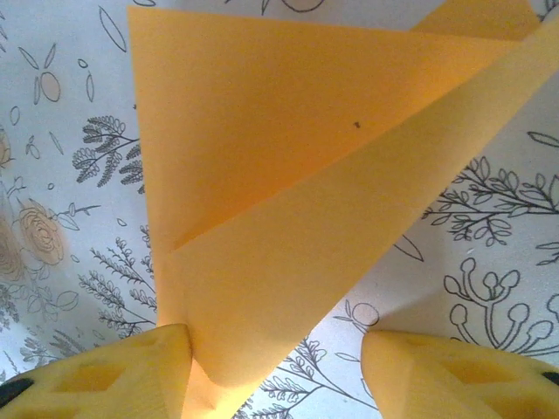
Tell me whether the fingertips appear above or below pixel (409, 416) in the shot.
above
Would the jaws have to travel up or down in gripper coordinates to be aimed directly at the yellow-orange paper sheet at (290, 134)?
up
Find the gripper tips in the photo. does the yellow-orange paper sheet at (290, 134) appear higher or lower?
higher
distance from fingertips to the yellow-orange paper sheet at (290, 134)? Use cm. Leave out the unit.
5.5
